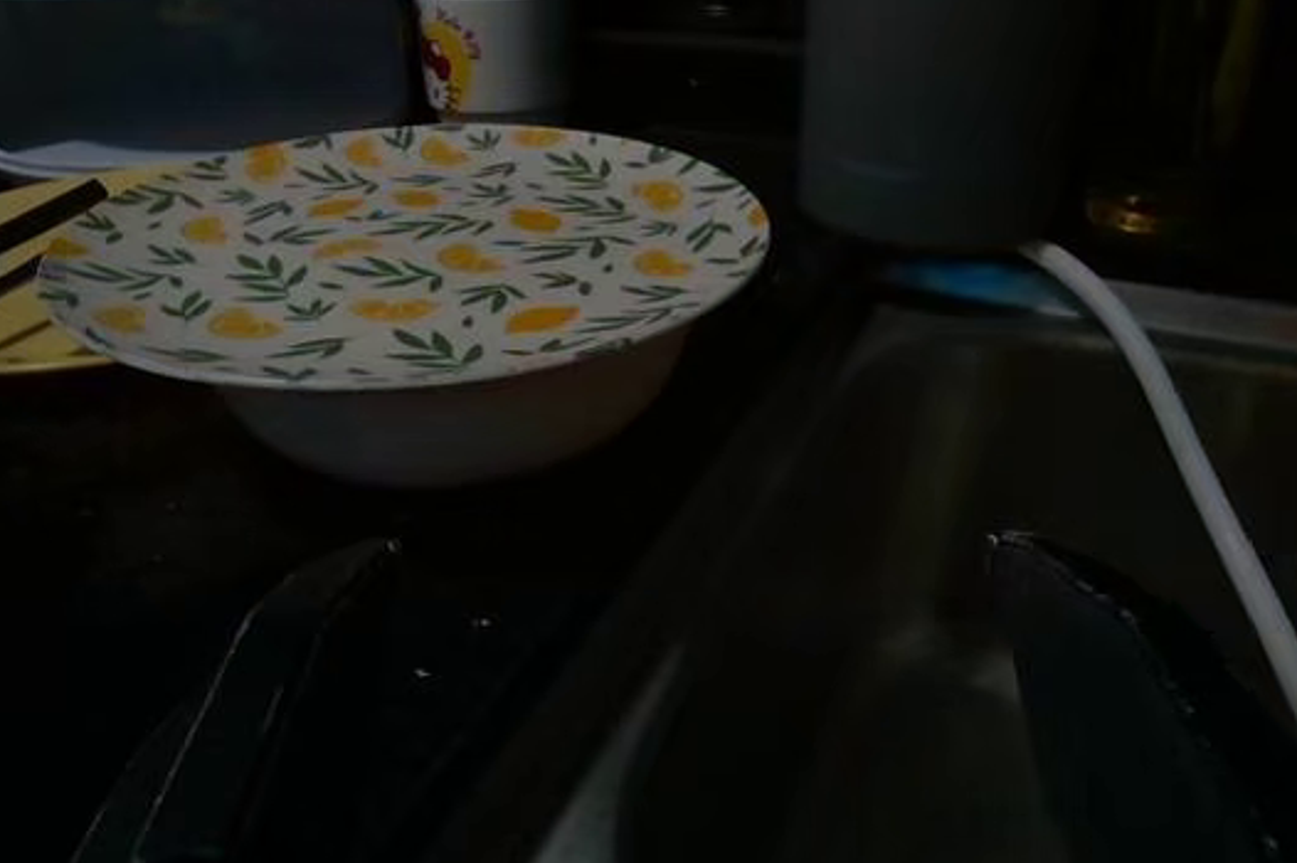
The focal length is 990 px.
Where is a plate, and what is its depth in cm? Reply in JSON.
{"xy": [440, 252], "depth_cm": 28.0}
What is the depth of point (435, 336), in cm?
23.1
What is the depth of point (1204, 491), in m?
0.35
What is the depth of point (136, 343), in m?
0.22
